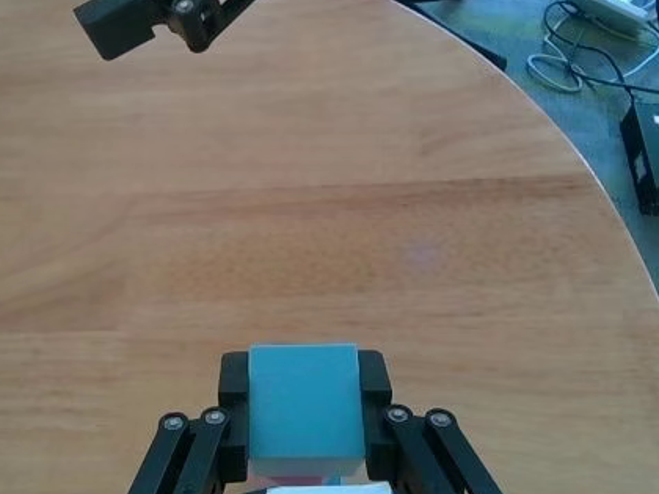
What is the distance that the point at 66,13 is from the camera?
38.4 cm

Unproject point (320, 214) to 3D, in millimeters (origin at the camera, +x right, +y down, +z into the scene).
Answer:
(-5, -17, 308)

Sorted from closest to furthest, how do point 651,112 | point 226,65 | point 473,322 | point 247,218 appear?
1. point 473,322
2. point 247,218
3. point 226,65
4. point 651,112

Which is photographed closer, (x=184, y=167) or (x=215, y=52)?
(x=184, y=167)

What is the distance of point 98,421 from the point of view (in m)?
0.25

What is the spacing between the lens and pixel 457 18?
1.55 meters

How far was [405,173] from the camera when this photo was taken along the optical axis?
323 mm

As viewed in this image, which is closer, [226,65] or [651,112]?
[226,65]

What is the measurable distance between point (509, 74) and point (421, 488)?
1.44 meters

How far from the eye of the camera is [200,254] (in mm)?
293

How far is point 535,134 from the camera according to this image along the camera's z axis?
340 mm

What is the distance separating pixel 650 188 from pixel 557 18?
22.22 inches

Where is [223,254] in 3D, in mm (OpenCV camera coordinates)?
(-51, 4, 293)

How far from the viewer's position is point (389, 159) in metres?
0.33

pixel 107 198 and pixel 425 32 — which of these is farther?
pixel 425 32

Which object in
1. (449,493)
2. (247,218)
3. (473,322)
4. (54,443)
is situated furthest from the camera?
(247,218)

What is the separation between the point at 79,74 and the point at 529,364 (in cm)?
29.3

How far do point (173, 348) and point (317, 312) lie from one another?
6.6cm

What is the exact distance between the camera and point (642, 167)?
4.122ft

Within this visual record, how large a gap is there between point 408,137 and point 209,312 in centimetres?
14.4

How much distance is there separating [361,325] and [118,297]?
112 mm

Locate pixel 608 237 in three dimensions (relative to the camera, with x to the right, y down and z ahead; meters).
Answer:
(0.131, -0.005, 0.307)

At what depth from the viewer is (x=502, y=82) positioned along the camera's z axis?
360mm
